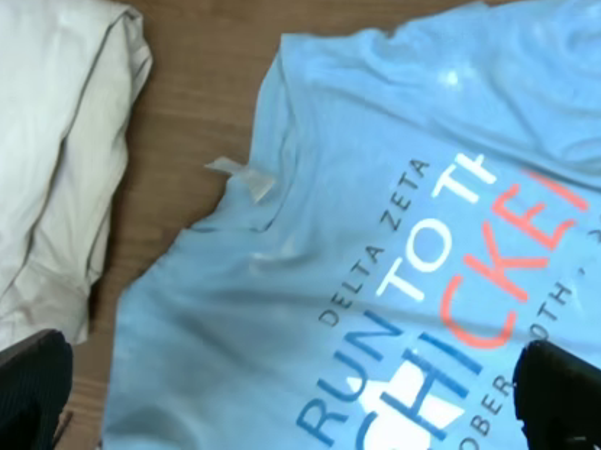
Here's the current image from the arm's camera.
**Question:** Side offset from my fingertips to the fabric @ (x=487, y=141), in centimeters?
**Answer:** About 14.7 cm to the right.

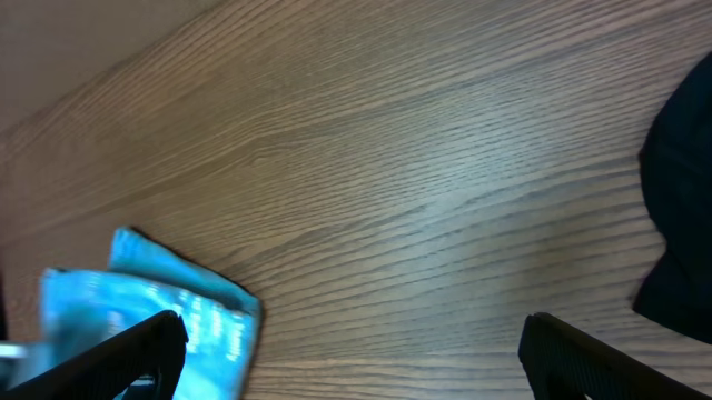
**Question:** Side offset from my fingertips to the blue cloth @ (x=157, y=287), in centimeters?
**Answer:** About 21.6 cm to the left.

